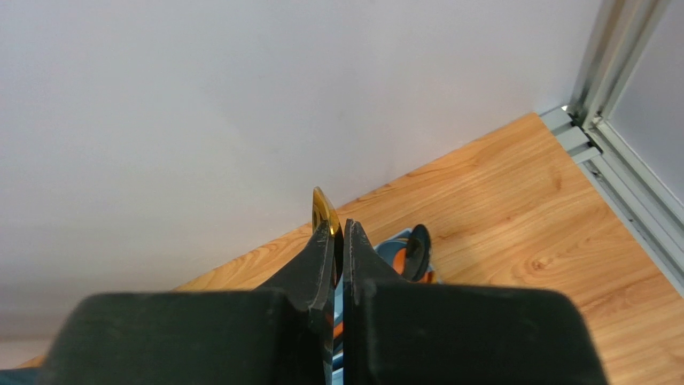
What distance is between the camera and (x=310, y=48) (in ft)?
0.735

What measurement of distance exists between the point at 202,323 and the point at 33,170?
29.1 centimetres

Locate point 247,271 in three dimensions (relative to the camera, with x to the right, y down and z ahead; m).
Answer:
(-0.122, 0.108, 0.462)

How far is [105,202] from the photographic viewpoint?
29.2 centimetres

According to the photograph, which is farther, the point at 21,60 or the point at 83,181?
the point at 83,181

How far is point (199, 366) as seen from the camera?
0.030 metres

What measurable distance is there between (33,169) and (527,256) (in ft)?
1.387

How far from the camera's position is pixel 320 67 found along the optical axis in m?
0.240

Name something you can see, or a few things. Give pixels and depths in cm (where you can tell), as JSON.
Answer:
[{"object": "gold spoon", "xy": [325, 213]}, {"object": "black spoon", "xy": [417, 247], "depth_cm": 28.9}]

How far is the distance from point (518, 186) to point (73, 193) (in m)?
0.415

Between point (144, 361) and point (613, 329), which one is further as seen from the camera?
point (613, 329)

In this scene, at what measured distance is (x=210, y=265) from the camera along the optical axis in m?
0.471

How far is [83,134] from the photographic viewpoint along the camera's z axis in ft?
0.743

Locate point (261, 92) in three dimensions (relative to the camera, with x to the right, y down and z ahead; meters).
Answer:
(-0.054, -0.069, 0.242)

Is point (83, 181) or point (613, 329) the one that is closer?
point (83, 181)

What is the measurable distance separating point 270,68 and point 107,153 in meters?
0.135

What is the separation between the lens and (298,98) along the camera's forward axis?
25.9 cm

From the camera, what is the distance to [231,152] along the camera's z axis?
28.7 centimetres
